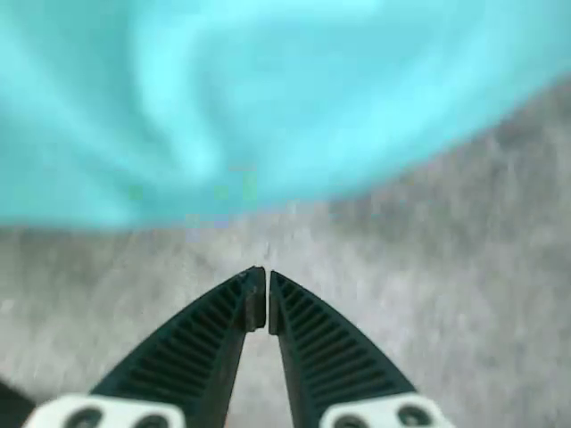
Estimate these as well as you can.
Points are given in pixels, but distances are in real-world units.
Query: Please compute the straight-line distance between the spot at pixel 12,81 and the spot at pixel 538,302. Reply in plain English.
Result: Around 0.219 meters, point to point.
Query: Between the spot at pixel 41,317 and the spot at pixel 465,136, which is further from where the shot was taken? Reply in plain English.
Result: It would be the spot at pixel 41,317.
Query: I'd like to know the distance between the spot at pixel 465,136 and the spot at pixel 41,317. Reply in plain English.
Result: Around 0.194 meters, point to point.
